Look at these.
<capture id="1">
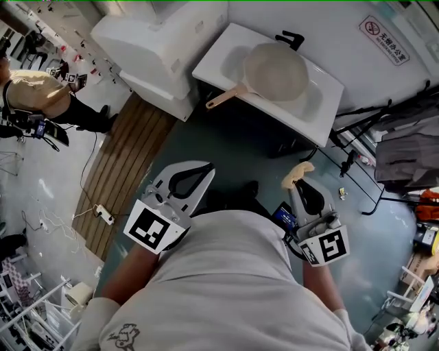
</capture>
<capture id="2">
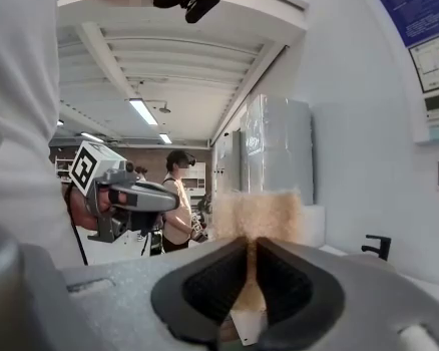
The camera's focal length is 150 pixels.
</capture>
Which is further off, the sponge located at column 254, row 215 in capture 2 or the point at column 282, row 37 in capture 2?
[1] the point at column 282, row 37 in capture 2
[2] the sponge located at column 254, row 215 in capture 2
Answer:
[1]
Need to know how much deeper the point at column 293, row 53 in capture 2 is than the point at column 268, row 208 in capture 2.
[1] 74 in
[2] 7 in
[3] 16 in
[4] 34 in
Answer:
[4]
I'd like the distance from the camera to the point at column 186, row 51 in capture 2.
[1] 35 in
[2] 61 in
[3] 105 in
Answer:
[2]
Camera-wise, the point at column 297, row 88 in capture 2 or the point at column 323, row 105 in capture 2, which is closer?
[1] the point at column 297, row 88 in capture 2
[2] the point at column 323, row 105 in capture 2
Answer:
[2]
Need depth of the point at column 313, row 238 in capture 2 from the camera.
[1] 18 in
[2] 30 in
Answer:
[2]
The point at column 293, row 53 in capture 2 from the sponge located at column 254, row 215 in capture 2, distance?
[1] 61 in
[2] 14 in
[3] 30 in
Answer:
[1]
